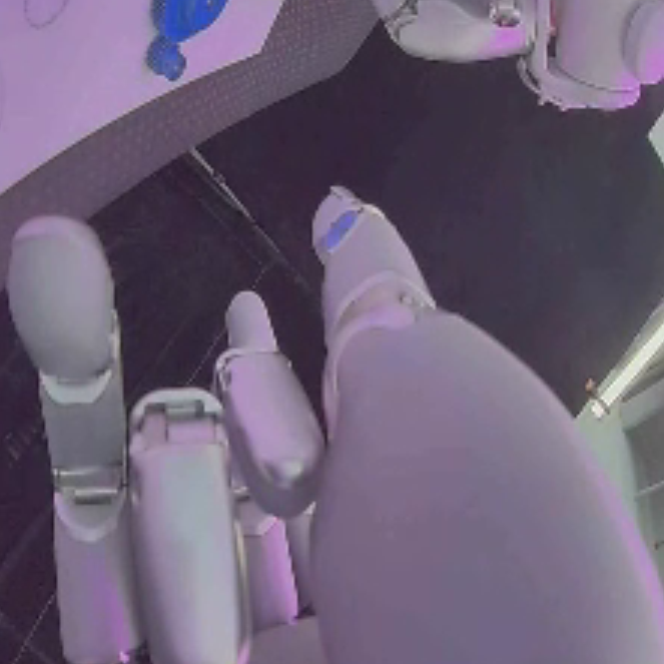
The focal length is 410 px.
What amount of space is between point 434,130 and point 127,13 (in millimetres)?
836

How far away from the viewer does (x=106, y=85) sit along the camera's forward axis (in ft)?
0.709

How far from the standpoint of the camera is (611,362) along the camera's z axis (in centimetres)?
99.9

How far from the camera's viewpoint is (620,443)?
2.479m

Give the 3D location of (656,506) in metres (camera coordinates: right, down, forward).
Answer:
(2.347, 0.986, 2.237)

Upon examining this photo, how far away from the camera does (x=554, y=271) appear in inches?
38.12

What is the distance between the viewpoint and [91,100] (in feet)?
0.696

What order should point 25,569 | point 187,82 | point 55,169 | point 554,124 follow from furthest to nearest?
point 554,124
point 25,569
point 187,82
point 55,169

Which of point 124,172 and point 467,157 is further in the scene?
point 467,157

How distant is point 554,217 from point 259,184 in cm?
75.0

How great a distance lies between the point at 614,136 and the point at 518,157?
0.935 feet

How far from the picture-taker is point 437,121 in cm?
90.2

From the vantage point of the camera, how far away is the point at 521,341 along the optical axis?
102.5 centimetres

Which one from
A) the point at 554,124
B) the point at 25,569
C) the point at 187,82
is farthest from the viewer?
the point at 554,124

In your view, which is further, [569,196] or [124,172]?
[569,196]

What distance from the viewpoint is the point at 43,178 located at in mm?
217

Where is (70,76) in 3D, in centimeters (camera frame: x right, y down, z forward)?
(-14.3, -11.3, 18.3)

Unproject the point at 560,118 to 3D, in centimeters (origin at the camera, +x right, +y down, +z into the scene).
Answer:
(55.4, -43.6, 86.1)

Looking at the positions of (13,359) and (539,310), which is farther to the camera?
(539,310)

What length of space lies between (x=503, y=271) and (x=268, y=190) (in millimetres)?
616

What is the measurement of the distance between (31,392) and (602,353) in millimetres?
1374

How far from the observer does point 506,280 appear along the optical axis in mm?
989

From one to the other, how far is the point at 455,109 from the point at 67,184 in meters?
0.865
